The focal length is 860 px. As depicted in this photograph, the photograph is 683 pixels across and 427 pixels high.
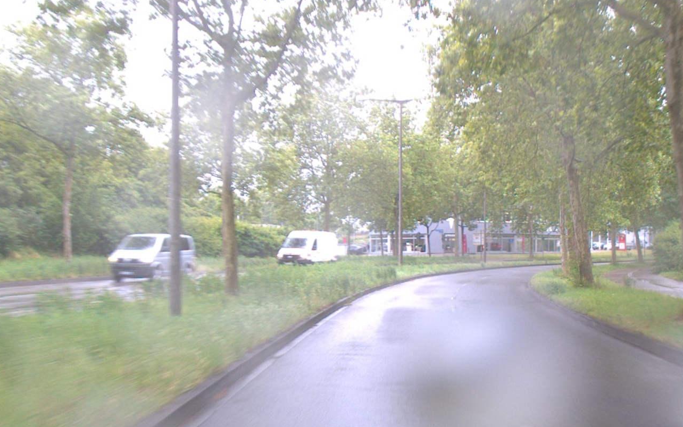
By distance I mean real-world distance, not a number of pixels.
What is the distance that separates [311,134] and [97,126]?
31723mm

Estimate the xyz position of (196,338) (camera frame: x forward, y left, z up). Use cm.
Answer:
(1129, 190, -156)

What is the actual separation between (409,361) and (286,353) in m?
1.88

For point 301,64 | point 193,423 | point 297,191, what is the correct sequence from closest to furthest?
1. point 193,423
2. point 301,64
3. point 297,191

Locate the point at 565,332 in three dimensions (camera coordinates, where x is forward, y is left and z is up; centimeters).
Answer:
(1651, -436, -220)

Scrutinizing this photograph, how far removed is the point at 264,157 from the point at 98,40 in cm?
3296

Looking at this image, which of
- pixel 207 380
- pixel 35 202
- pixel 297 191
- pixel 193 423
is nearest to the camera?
pixel 193 423

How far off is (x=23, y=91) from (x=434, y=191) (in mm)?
48274

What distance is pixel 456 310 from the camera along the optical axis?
21.6 m

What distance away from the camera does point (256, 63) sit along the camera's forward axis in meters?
24.6

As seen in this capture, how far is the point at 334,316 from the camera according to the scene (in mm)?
19187

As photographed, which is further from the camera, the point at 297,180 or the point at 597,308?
the point at 297,180

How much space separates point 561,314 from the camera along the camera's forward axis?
21070mm

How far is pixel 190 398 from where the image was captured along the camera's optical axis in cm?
801

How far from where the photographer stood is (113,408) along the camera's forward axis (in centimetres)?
709

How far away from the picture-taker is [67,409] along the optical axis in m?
7.23

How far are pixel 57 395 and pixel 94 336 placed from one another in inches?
155

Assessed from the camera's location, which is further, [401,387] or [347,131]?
[347,131]

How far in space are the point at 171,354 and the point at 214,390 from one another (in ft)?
4.21

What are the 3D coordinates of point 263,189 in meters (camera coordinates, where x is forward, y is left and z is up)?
(58.30, 5.26, 1.53)

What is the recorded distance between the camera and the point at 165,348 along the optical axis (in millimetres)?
9863

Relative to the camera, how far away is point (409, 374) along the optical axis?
34.1ft

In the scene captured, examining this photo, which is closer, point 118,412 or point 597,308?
point 118,412
